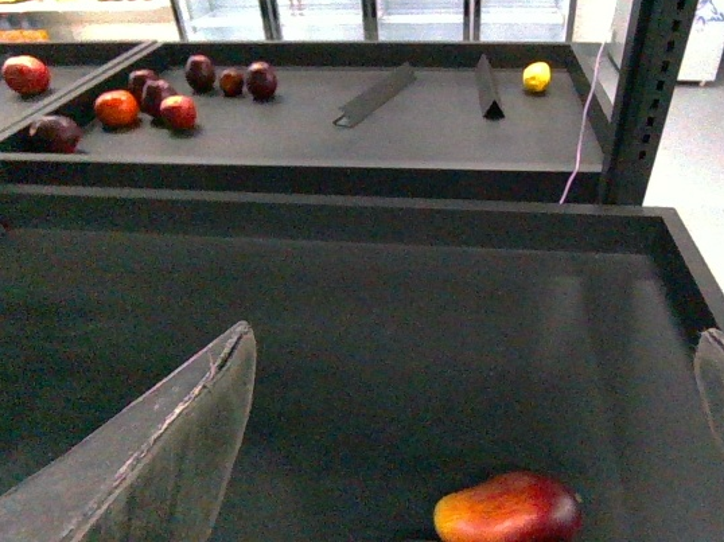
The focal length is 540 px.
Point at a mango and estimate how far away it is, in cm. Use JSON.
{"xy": [510, 509], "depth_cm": 43.6}
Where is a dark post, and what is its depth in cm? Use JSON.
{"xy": [666, 46], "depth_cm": 65.1}
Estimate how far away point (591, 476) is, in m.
0.496
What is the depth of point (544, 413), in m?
0.562
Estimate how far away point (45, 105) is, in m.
1.124
